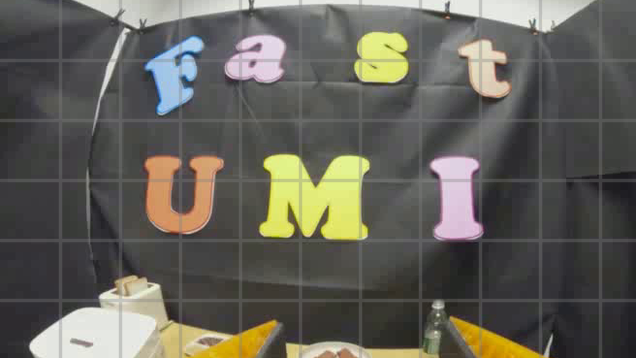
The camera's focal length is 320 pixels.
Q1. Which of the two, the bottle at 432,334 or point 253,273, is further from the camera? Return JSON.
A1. {"answer": "point 253,273"}

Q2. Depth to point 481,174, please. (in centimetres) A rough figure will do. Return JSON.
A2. {"answer_cm": 90}

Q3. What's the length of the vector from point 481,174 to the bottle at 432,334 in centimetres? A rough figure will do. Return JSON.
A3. {"answer_cm": 59}

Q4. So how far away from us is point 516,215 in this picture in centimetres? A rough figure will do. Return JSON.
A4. {"answer_cm": 86}

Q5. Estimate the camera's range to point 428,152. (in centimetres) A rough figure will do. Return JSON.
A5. {"answer_cm": 97}

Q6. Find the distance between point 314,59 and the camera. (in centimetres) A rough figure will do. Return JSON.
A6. {"answer_cm": 110}

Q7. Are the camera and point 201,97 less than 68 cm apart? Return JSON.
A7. {"answer": false}

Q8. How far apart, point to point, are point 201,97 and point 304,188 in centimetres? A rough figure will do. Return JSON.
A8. {"answer_cm": 56}

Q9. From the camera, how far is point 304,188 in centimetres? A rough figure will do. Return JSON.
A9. {"answer_cm": 100}

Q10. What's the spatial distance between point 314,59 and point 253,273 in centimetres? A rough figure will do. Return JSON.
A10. {"answer_cm": 89}

